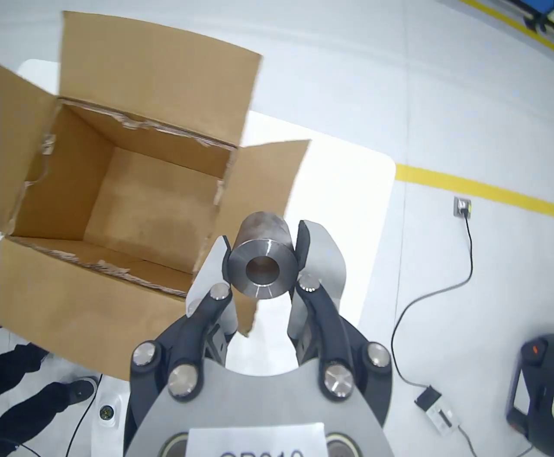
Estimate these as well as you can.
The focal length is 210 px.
### Is the spot at x=249, y=356 further back in the scene than the short steel cylinder located at x=260, y=265? (Y/N)
Y

### how far away is the spot at x=305, y=365 from the camera in this shot
(Unit: cm)
6.3

### Taking depth into account, what's the distance between the spot at x=305, y=365 and the short steel cylinder located at x=260, y=265? (Unit: cm)
5.5

